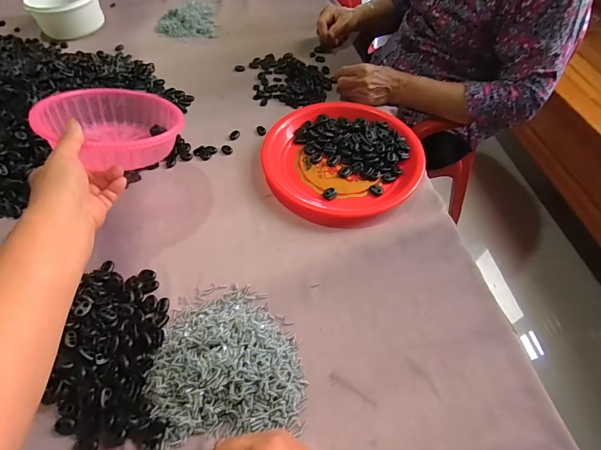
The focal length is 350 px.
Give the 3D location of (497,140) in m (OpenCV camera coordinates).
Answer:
(0.818, -0.352, 1.439)

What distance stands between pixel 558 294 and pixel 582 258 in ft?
0.461

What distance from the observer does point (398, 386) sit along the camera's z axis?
15.31 inches

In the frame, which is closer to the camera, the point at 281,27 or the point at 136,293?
the point at 136,293

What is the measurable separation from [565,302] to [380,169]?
997 millimetres

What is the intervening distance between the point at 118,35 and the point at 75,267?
0.797m

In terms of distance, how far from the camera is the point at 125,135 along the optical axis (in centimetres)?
50.3

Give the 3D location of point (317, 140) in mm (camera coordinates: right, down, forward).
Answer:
(29, -146, 599)

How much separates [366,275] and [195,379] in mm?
239

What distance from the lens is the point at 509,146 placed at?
4.513ft

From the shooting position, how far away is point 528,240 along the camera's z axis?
1.232 metres

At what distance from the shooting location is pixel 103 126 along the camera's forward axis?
1.666 feet

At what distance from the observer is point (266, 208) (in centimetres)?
53.1

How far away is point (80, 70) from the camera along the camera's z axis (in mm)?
628

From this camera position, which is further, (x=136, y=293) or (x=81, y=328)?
(x=136, y=293)

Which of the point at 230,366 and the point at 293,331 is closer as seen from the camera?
the point at 230,366

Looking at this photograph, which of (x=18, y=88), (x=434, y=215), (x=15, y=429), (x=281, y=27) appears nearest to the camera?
(x=15, y=429)

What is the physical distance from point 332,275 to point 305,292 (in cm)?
4.3

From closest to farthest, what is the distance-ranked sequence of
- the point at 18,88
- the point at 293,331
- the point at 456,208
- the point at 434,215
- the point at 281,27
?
the point at 293,331 → the point at 434,215 → the point at 18,88 → the point at 281,27 → the point at 456,208

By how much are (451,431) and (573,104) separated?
3.930ft

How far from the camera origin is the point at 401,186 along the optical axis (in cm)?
53.8

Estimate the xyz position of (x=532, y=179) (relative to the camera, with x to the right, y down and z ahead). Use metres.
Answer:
(0.864, -0.170, 1.290)

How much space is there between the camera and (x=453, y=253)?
48.0 cm
